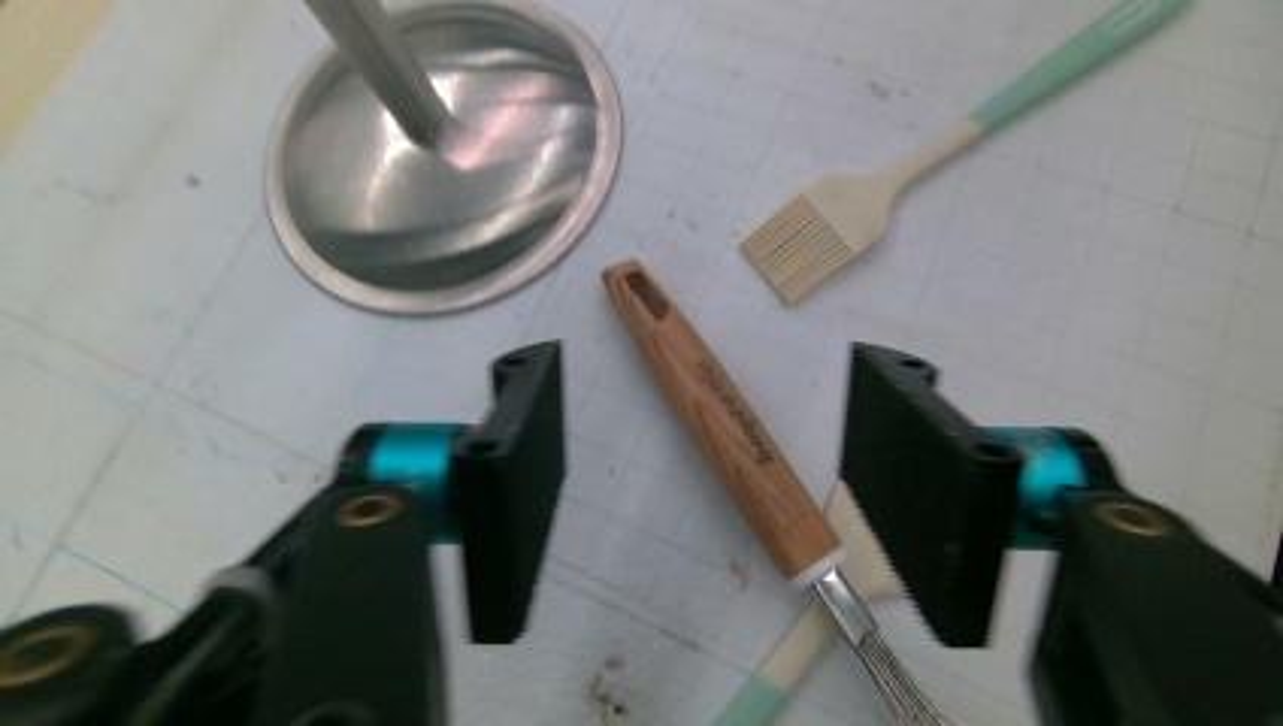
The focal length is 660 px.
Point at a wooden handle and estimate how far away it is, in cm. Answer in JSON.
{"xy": [782, 512], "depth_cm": 19.4}
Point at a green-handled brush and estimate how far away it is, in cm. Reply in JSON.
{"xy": [830, 222], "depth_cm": 23.4}
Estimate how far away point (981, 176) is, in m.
0.24
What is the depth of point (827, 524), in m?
0.20
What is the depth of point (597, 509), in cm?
22.3
